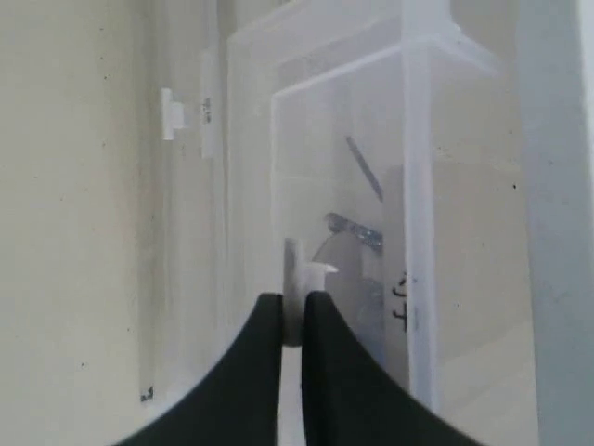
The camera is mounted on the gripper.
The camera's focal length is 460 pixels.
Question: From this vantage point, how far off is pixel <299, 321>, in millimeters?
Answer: About 105 mm

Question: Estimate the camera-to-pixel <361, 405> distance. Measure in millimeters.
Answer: About 70 mm

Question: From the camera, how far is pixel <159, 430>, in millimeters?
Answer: About 61 mm

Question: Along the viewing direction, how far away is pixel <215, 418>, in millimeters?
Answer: About 65 mm

